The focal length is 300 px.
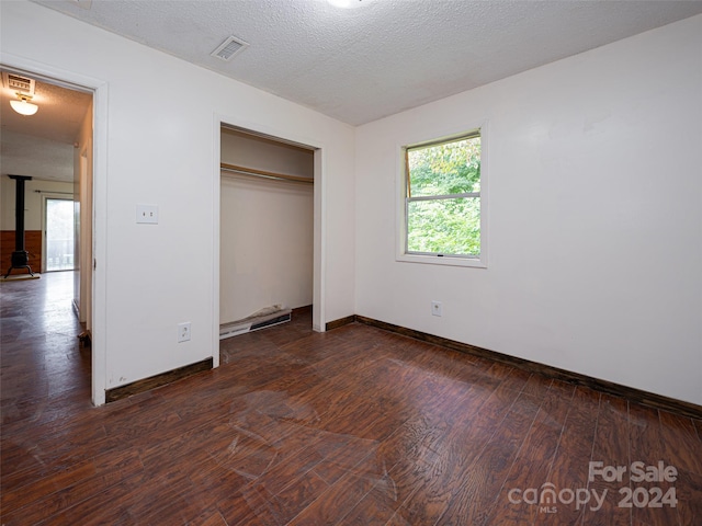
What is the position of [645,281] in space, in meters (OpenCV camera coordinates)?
(2.02, 0.12, 2.07)

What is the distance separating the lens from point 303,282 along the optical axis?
464 centimetres

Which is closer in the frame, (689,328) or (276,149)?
(689,328)

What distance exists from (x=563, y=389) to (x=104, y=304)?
3.37 meters

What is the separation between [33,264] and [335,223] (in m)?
9.53

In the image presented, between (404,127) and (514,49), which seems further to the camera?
(404,127)

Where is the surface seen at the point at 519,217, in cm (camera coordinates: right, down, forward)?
(146, -39, 262)

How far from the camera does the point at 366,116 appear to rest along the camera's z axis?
3.55m

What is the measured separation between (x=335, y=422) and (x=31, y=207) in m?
10.8

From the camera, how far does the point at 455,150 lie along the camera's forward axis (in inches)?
122

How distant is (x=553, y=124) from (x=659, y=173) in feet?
2.58

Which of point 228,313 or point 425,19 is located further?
point 228,313

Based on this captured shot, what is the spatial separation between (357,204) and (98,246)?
8.71 ft

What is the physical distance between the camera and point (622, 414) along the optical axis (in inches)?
77.2

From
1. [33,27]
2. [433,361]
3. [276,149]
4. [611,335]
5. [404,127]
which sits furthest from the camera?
[276,149]

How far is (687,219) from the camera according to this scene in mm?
1928

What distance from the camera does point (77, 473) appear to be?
4.73 ft

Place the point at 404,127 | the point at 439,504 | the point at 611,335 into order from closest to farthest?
the point at 439,504 < the point at 611,335 < the point at 404,127

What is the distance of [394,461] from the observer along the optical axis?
154 centimetres

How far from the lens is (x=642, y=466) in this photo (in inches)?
59.7

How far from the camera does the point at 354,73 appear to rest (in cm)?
259

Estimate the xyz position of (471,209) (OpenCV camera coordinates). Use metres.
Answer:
(1.18, -0.52, 2.97)

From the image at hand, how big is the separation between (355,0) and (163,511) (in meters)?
2.72
